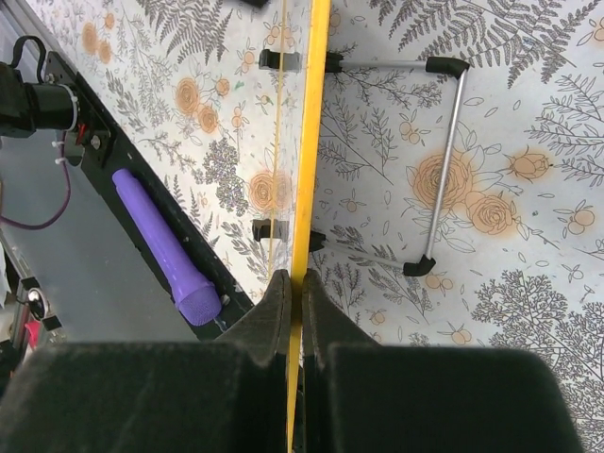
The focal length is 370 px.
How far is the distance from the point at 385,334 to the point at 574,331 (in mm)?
136

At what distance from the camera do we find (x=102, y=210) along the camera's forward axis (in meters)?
0.572

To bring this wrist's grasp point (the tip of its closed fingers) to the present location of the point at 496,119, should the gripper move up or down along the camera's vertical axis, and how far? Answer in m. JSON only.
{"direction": "up", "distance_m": 0.093}

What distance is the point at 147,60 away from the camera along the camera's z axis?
1.435 ft

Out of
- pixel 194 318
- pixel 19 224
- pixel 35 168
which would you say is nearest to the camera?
pixel 194 318

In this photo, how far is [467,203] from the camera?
263mm

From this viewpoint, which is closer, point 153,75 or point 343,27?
point 343,27

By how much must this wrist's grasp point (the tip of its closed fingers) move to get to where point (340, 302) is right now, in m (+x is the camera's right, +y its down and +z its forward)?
(0.036, 0.047, 0.194)

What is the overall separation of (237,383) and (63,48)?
2.229ft

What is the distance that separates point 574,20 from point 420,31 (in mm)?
89

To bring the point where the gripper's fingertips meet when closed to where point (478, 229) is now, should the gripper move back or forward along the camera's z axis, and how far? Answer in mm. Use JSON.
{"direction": "forward", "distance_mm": 113}

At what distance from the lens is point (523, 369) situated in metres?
0.033

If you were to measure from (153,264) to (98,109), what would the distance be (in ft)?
0.768

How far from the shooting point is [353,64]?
0.292 metres

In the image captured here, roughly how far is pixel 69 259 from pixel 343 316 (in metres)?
0.734

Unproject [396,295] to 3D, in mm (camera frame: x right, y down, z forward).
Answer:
(79, 54, 309)

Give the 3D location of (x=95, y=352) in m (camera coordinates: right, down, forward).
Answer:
(-0.019, 0.011, 0.034)

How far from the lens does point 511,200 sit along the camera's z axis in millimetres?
247

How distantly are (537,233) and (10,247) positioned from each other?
3.438 ft

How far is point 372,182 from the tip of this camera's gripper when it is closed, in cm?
17.4

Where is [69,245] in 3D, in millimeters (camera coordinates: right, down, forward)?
(-425, 28, 670)

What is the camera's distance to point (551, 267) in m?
0.241

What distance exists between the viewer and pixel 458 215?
0.881 feet

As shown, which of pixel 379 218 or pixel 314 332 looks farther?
pixel 379 218

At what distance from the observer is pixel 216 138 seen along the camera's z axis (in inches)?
15.55

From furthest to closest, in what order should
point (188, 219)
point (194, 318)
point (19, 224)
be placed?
1. point (19, 224)
2. point (188, 219)
3. point (194, 318)

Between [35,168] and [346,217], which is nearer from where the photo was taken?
[346,217]
